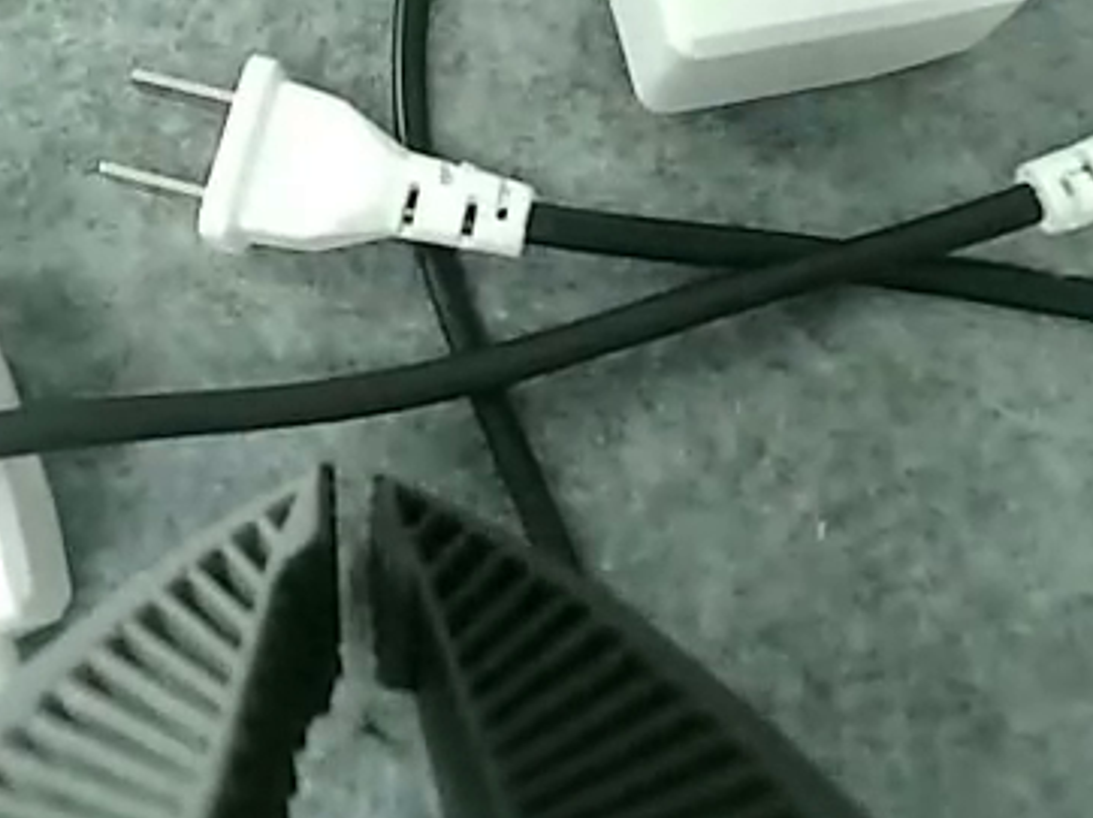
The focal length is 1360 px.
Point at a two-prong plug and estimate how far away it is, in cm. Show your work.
Pixel: (306, 176)
Edge pixels: (284, 249), (354, 109)
Size in pixels = sqrt((354 - 284)^2 + (249 - 109)^2) = 157 px
Physical size ≈ 1.9 cm
Distance = focal length * physical size / size in pixels = 1360 * 1.9 / 157 = 16.5 cm
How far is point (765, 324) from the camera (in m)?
0.173
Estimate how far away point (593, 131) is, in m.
0.181
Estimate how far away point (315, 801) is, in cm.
15.9
